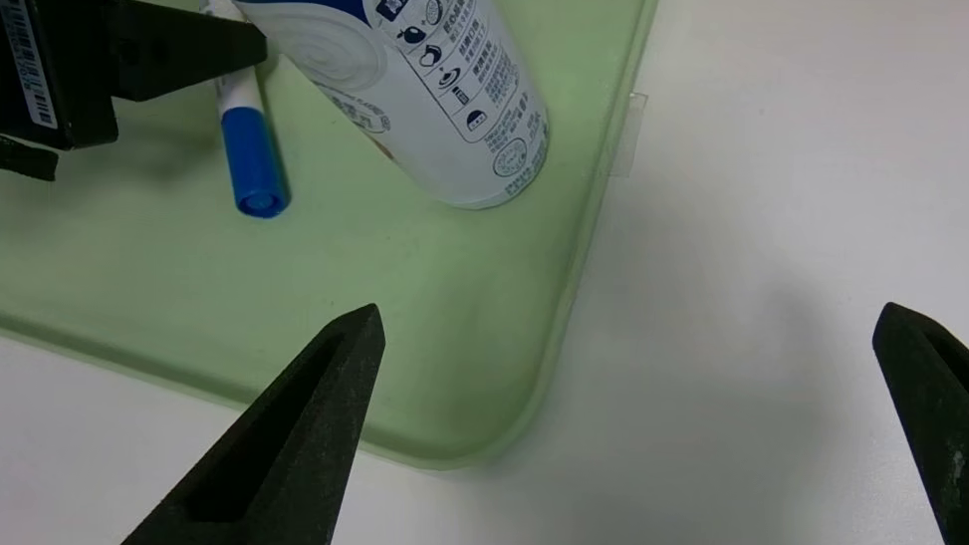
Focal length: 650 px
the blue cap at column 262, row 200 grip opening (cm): 1.7
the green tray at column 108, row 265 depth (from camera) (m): 0.254
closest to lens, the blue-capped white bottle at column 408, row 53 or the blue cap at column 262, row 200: blue-capped white bottle
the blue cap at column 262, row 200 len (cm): 4.0
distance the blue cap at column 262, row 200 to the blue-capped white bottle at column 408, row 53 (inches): 4.6
